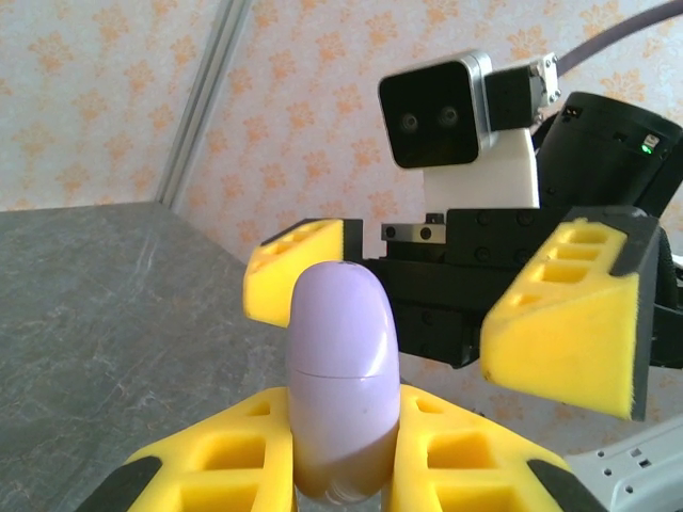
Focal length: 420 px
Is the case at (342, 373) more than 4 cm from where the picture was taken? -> Yep
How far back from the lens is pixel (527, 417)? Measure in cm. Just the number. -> 68.8
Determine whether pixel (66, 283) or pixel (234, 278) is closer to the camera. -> pixel (66, 283)
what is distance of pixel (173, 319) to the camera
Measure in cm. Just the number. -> 55.8
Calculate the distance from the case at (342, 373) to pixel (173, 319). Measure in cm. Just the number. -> 54.0
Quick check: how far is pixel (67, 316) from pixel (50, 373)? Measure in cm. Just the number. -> 9.1
